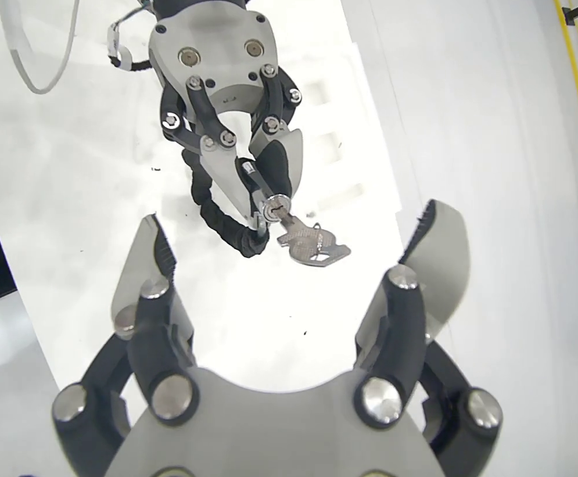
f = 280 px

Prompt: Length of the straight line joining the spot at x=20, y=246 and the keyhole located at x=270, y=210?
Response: About 38.7 cm.

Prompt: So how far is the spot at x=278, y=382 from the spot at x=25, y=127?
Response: About 53.7 cm.

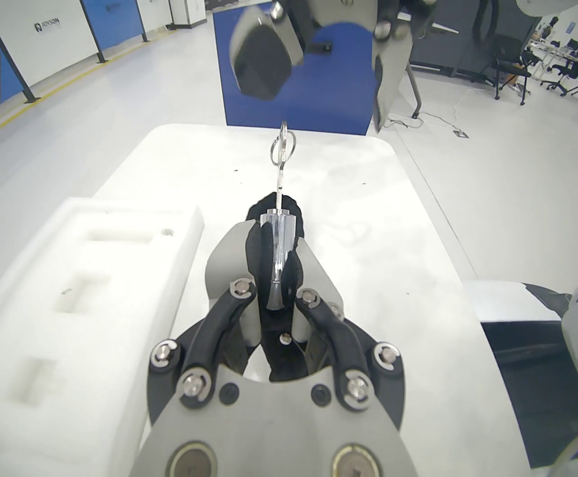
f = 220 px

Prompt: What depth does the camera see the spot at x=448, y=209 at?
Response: About 134.6 cm.

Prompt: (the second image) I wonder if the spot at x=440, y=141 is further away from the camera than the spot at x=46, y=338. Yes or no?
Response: Yes.

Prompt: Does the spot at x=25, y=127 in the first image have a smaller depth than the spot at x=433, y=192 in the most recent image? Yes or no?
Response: Yes.

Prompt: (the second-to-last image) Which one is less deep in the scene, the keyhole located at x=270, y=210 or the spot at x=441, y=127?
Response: The keyhole located at x=270, y=210.

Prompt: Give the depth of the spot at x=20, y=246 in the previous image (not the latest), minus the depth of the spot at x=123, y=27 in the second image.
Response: -285.7 cm.

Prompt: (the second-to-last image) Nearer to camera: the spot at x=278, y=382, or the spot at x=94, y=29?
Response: The spot at x=94, y=29.

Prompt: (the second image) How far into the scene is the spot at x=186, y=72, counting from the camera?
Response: About 264.7 cm.

